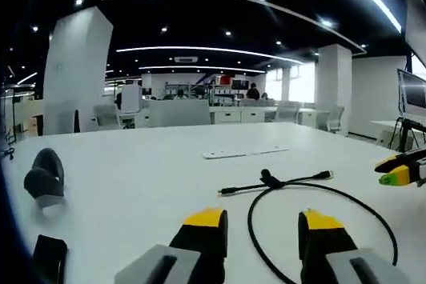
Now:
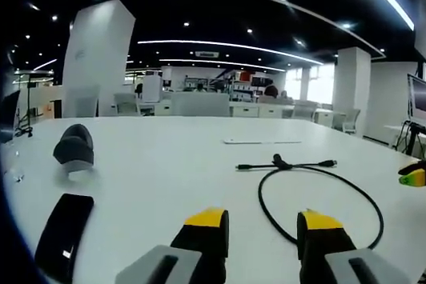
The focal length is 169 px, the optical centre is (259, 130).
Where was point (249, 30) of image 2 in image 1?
[228, 33]
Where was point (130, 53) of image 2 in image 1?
[109, 62]
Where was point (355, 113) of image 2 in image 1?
[339, 110]
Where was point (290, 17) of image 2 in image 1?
[268, 17]
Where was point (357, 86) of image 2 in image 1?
[339, 82]
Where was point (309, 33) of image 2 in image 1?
[288, 32]
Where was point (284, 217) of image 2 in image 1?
[283, 254]
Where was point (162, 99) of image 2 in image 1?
[142, 109]
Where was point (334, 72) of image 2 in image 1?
[315, 70]
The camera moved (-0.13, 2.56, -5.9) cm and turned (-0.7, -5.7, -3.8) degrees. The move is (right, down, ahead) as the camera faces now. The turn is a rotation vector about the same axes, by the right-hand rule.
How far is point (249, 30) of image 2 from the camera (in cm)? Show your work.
In image 1: (228, 33)
Lens distortion: too large to triangulate
Depth by eye ≈ 403.4 cm
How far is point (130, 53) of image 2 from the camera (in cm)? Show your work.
In image 1: (109, 62)
Lens distortion: too large to triangulate
Depth by eye ≈ 432.7 cm
